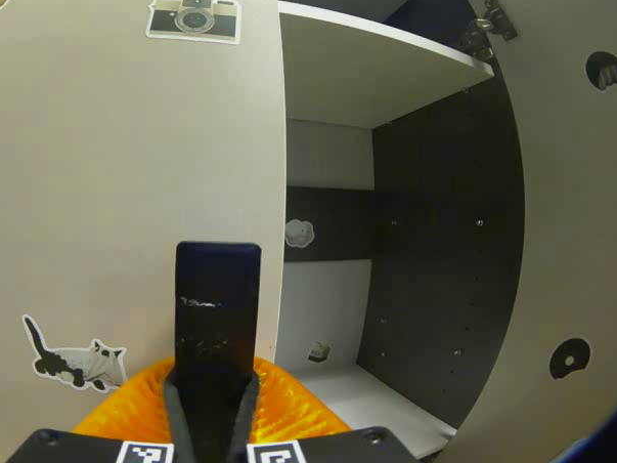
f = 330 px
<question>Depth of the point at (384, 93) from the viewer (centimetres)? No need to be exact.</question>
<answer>That's 30 centimetres.</answer>
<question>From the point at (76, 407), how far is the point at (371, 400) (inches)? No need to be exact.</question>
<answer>Close to 13 inches.</answer>
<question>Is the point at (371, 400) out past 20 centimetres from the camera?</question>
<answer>yes</answer>
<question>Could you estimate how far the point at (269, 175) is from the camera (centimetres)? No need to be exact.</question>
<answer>Maybe 14 centimetres.</answer>
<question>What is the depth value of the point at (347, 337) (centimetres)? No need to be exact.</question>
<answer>47 centimetres.</answer>
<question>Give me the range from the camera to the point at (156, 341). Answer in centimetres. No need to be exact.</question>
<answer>About 12 centimetres from the camera.</answer>
